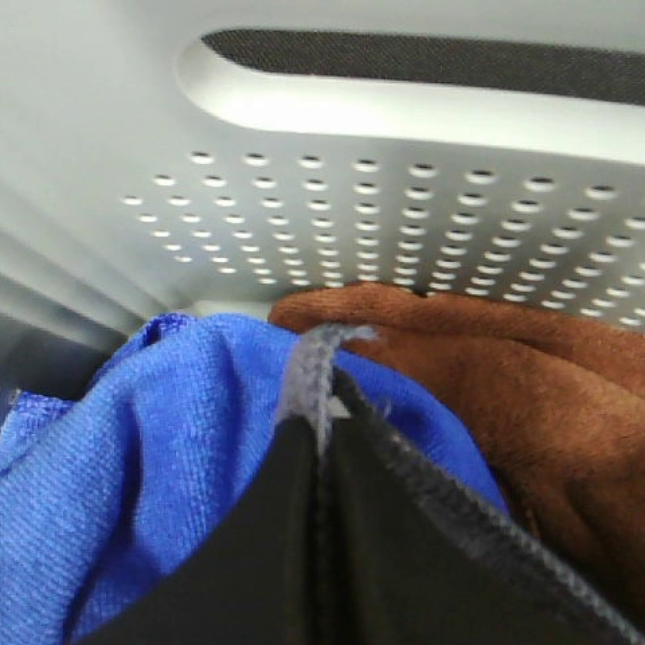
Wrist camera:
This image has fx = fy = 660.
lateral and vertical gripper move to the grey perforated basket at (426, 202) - right: 0.9 inches, up: 1.7 inches
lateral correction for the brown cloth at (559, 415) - right
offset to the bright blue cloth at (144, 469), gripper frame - left: 1.4 inches, down: 0.5 inches, forward: 0.7 inches
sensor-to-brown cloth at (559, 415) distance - 7.0 inches
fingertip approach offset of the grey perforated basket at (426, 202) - 1.1 inches
